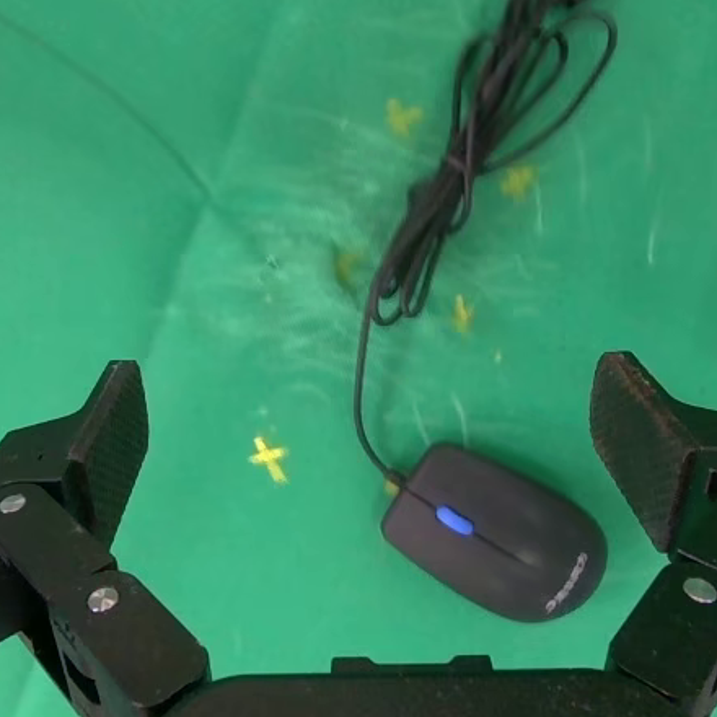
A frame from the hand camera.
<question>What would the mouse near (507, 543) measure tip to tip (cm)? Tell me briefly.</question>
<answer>The actual length of the mouse near (507, 543) is close to 9.9 centimetres.</answer>
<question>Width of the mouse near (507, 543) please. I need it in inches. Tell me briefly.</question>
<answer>The span of the mouse near (507, 543) from edge to edge is 2.3 inches.</answer>
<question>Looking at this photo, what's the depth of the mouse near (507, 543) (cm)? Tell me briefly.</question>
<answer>Along the camera's viewing axis, the mouse near (507, 543) is 29.9 centimetres out.</answer>
